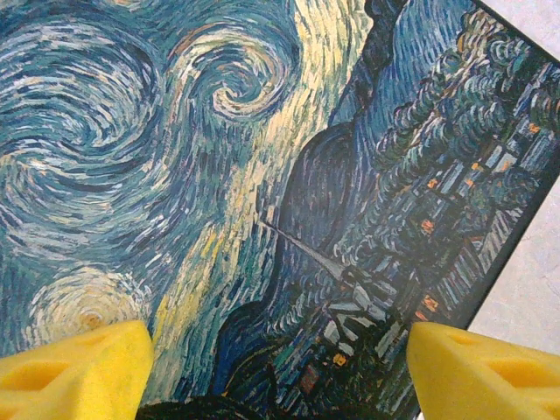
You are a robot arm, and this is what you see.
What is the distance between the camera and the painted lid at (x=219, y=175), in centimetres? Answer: 10.1 centimetres
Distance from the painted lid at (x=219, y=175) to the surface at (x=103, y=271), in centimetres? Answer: 4.2 centimetres
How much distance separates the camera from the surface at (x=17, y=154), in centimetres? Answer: 9.3 centimetres
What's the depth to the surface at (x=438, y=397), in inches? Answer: 3.0 inches
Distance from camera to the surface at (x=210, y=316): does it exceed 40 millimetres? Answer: Yes
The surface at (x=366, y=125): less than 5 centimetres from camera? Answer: No
